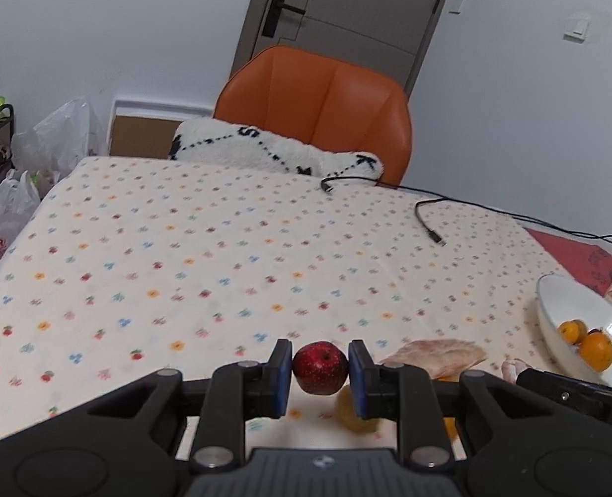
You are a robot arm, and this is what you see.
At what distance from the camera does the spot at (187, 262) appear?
about 27.7 cm

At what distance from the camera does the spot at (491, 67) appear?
about 121.4 cm

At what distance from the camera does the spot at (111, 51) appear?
about 123.8 cm

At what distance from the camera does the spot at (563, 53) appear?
about 89.4 cm

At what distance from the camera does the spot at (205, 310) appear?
about 24.1 cm

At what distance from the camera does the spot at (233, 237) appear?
about 32.6 cm

